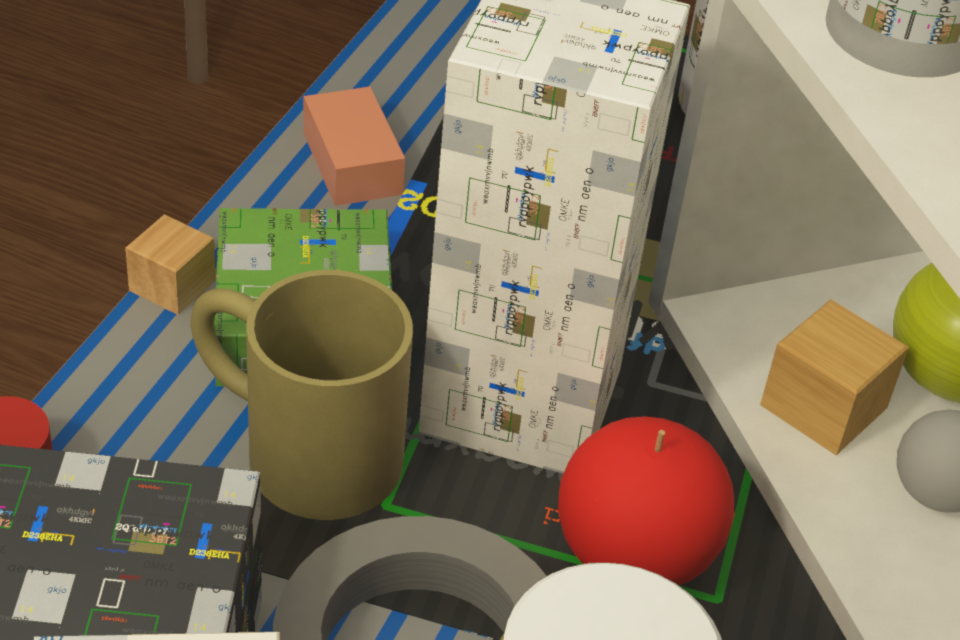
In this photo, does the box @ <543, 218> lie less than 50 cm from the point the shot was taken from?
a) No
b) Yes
a) No
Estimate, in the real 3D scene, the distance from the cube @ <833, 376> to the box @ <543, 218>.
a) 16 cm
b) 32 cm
a) 16 cm
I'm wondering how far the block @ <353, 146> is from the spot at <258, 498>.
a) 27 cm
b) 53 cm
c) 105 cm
a) 27 cm
